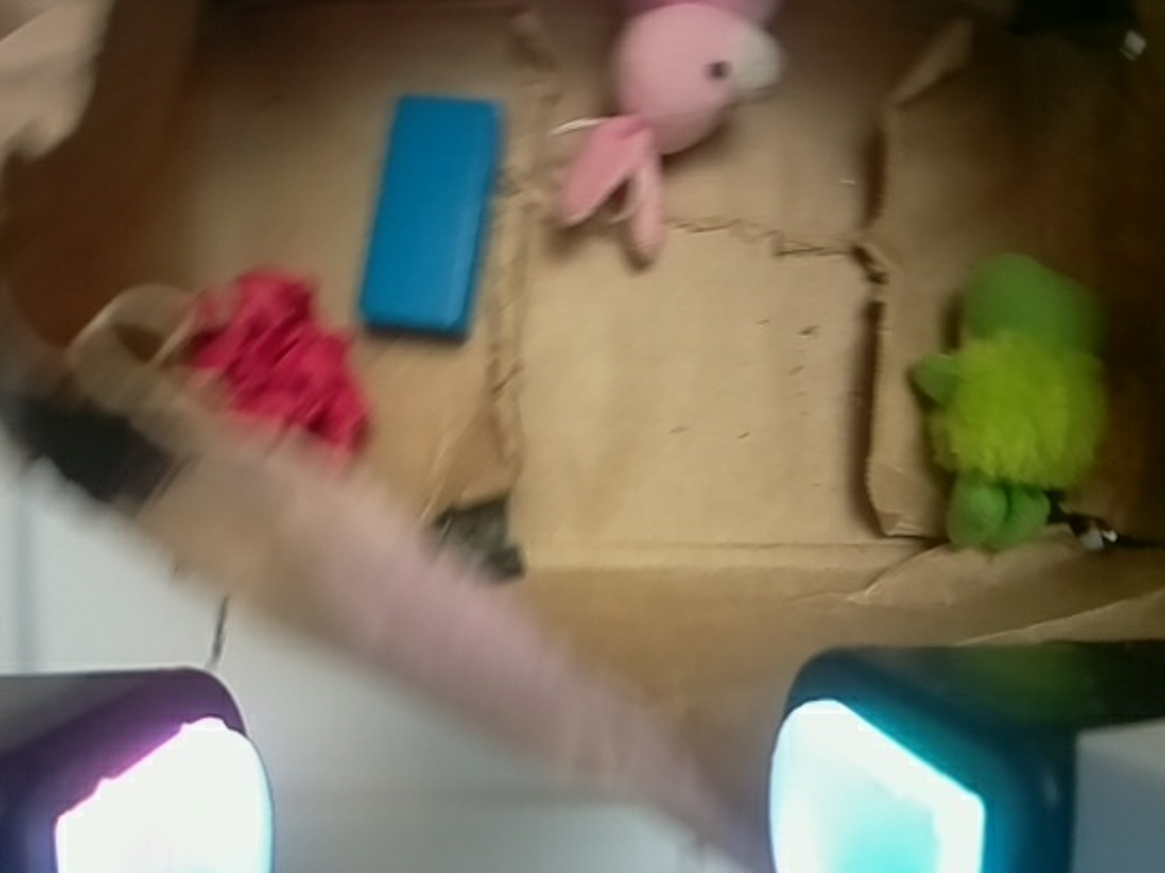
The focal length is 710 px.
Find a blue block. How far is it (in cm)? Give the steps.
Location: (428, 235)
Opposite edges: (377, 206), (487, 225)
Apparent size = √((487 − 377)² + (225 − 206)²) = 112 px
True size ≈ 3.3 cm
Depth = focal length × true size / apparent size = 710 × 3.3 / 112 = 20.9 cm
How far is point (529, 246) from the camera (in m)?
0.225
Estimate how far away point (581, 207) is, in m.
0.202
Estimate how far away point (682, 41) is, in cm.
18.9
